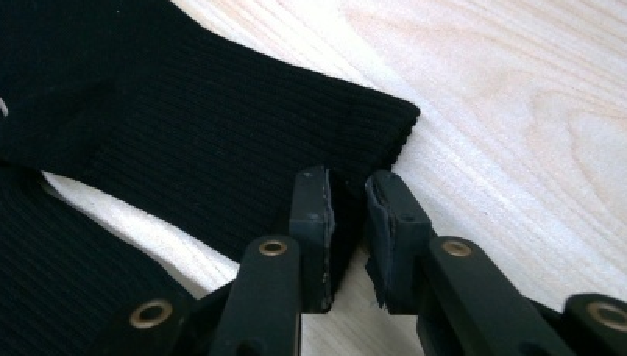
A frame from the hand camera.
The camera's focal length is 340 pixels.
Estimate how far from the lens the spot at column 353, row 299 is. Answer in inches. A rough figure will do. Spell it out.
Four inches.
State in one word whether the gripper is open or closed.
Open
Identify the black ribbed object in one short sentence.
It is a piece of ribbed knit fabric, possibly part of a garment.
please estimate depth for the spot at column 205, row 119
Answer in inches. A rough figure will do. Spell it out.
Four inches.
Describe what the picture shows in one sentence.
A black robotic gripper is positioned at the edge of a black ribbed fabric item lying on a light wood-grain surface.
